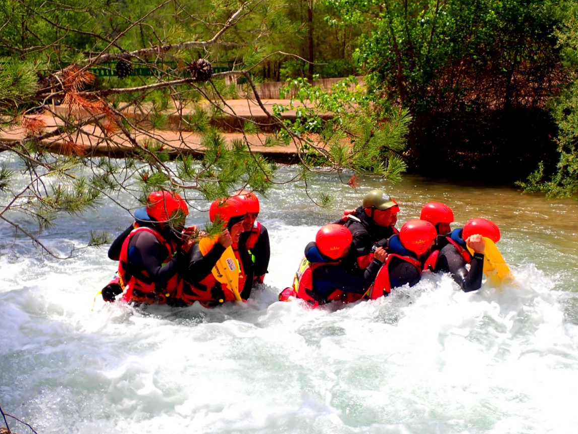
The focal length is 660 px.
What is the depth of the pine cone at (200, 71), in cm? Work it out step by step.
Edges: (186, 69), (212, 69)
Physical size ≈ 13.5 cm
Size in the image = 212 − 186 = 26 px
Distance from the camera = focal length × physical size / size in the image = 660 × 13.5 / 26 = 342.7 cm
